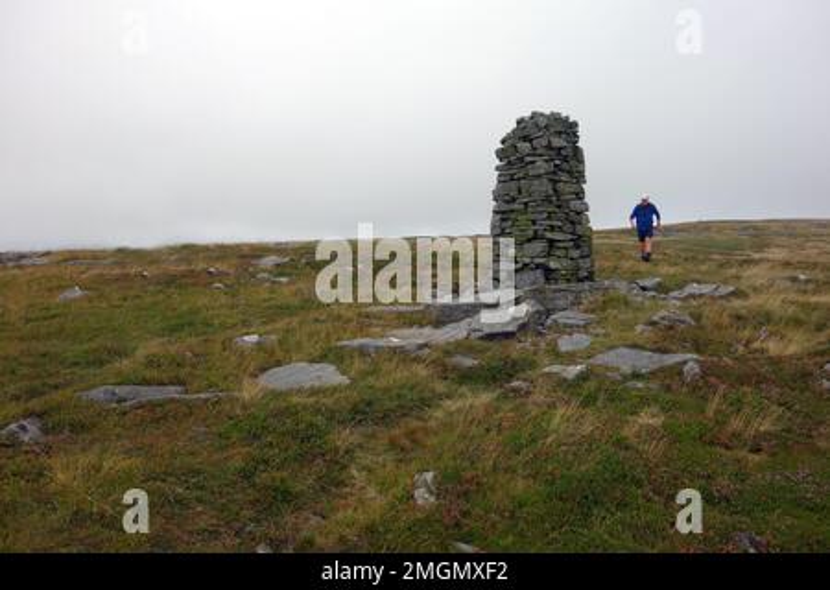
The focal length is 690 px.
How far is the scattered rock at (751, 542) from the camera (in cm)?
761.3
